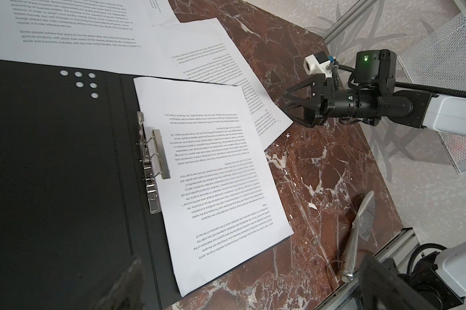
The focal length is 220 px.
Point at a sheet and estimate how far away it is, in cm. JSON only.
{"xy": [224, 217], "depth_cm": 34.3}
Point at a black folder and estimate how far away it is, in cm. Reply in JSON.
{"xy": [46, 216], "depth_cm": 22.7}
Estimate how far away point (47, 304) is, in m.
0.206
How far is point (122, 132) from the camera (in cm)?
30.1
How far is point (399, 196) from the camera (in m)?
0.741
